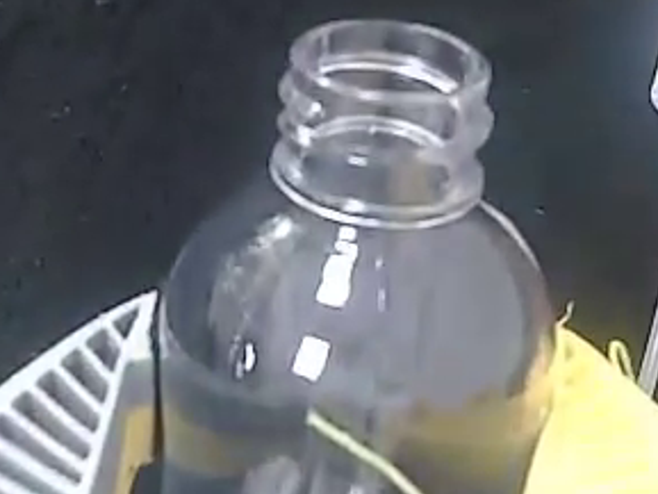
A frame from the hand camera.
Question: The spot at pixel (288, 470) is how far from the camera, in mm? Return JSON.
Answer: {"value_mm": 111}

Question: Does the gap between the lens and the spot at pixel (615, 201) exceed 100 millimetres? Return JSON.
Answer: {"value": true}

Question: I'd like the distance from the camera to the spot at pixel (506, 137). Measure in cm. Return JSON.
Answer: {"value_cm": 20.6}

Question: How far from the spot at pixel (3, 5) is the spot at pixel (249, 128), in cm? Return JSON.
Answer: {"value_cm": 5.6}

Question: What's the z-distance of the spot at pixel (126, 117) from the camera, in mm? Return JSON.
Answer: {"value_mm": 201}

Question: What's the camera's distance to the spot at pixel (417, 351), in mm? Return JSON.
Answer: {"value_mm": 109}

